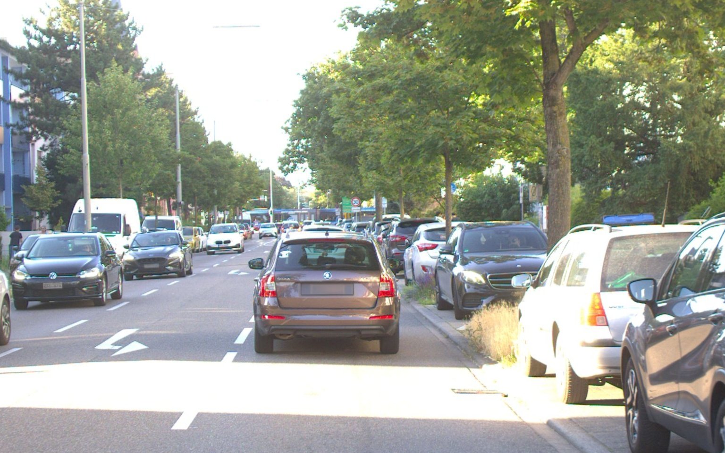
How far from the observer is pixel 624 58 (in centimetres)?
4165

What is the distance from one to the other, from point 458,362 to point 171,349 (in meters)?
3.81

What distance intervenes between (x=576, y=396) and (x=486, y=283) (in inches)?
439

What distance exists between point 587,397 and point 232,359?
6.29 m

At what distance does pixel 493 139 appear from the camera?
3233cm

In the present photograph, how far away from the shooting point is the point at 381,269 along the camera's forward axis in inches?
711

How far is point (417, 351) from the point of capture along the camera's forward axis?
2011cm

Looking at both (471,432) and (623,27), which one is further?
(623,27)

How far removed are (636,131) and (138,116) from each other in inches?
1007

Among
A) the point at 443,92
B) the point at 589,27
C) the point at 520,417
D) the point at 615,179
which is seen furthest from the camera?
the point at 615,179

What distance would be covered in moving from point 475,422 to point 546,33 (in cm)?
692

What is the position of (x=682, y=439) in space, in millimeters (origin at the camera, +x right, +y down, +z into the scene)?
(1975, 1306, 10002)

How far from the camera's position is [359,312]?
1796 cm

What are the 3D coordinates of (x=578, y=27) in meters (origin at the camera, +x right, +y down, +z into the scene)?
(2.44, -2.23, 18.32)

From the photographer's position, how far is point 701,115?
4010cm

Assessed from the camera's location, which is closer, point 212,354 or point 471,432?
point 471,432

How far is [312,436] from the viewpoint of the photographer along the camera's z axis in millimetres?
11797

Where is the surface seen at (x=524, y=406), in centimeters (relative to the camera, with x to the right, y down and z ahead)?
(140, 155, 1401)

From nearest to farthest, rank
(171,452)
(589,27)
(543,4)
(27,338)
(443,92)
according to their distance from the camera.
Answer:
(171,452) → (543,4) → (589,27) → (27,338) → (443,92)

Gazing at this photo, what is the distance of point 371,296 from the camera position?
1800cm

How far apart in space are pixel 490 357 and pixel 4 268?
23.3 feet

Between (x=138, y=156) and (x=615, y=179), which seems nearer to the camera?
(x=615, y=179)

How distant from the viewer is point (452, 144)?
3197 centimetres
